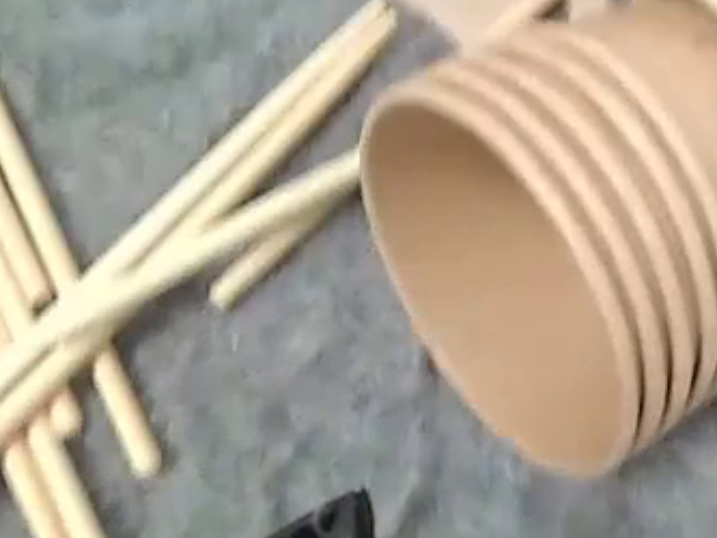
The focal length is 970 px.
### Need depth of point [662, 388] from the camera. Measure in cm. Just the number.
14.6

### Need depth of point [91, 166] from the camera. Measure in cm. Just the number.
23.4

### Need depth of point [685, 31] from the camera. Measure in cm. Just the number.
15.5

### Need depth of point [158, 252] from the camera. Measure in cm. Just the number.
21.7

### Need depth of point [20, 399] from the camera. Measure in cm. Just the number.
20.0

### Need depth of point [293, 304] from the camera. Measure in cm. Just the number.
21.5

